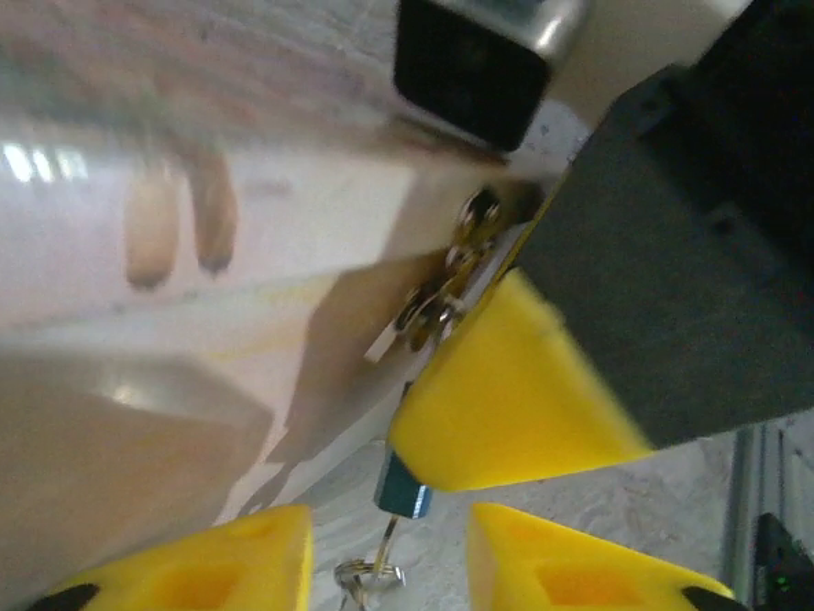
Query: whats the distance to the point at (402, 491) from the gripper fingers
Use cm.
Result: 0.9
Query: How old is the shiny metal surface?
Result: I can't tell its age from the photo.
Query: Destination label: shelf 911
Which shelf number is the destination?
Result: Shelf 911
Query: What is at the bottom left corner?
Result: A yellow gripper finger
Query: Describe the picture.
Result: A close-up view shows yellow gripper fingers, a black and yellow device, and small metal pieces hanging beside a shiny metal surface.
